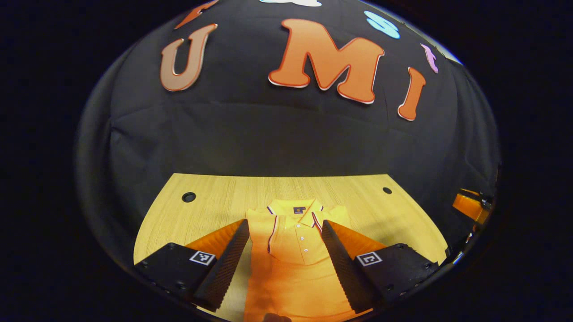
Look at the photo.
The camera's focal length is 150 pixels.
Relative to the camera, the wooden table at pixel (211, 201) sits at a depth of 445 mm.
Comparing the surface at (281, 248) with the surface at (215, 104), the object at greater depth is the surface at (215, 104).
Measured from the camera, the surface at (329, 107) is 441 mm away.
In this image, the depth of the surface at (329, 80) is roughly 376 mm.
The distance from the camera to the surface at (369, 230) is 353 mm.
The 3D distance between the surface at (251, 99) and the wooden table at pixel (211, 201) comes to 419 mm.
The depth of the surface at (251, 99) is 407 mm.
